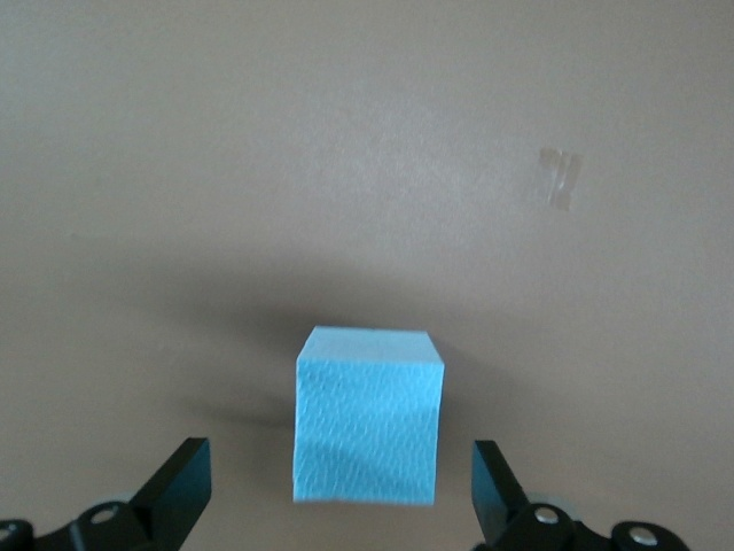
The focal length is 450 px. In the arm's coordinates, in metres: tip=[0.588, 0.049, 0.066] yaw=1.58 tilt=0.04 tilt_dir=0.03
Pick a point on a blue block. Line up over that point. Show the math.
Blue block: at (368, 383)
Spot straight below the gripper: (343, 441)
Error right in the picture ≈ 0.010 m
Error up in the picture ≈ 0.022 m
Picture right, in the arm's axes = (cos(yaw), sin(yaw)) = (cos(1.58), sin(1.58)) = (-0.009, 1.000)
Picture up, in the arm's axes = (-sin(yaw), cos(yaw)) = (-1.000, -0.009)
Move = error right × picture right + error up × picture up = 0.010 × (-0.009, 1.000) + 0.022 × (-1.000, -0.009) = (-0.022, 0.010) m
Goal = tip + move = (0.588, 0.049) + (-0.022, 0.010) = (0.566, 0.059) m
Distance to move = √((-0.022)² + 0.010²) = 0.024 m
Lined up already (within 0.02 m)? 0.024 ≥ 0.02, so no
